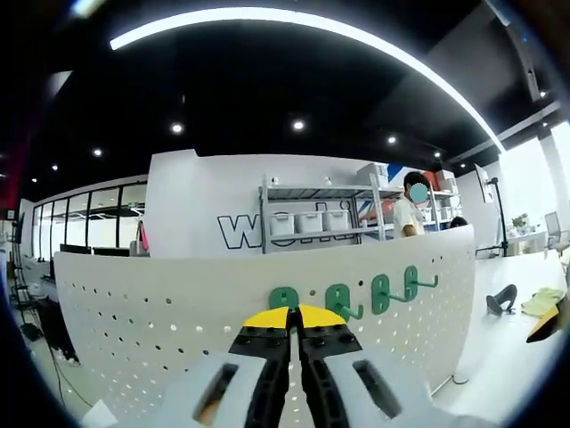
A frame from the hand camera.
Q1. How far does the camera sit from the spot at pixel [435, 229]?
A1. 256 centimetres.

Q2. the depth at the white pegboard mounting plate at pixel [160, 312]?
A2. 12 centimetres.

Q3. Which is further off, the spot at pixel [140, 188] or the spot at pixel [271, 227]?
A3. The spot at pixel [140, 188].

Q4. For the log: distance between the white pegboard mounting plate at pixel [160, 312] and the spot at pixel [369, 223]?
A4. 275 centimetres.

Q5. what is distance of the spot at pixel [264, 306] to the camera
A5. 15 centimetres.

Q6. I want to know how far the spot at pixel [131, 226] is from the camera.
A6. 247 centimetres.

